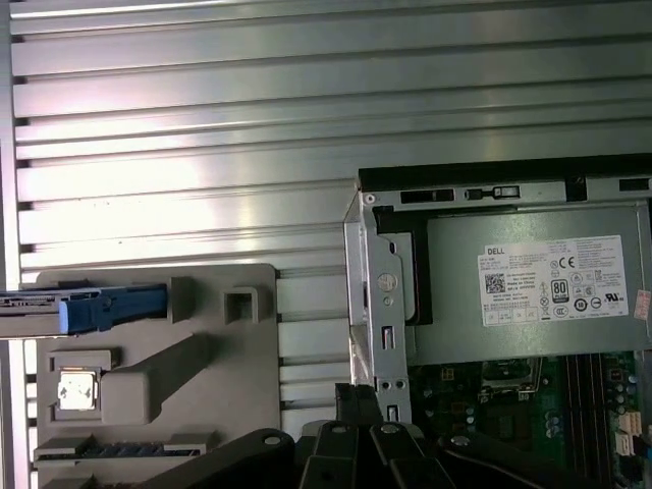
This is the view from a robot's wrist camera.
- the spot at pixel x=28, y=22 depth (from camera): 378mm
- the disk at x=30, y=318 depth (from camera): 213mm
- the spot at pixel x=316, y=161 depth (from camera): 373mm
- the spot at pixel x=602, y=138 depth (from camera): 375mm
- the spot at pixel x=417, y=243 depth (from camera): 199mm
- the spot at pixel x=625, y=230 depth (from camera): 212mm
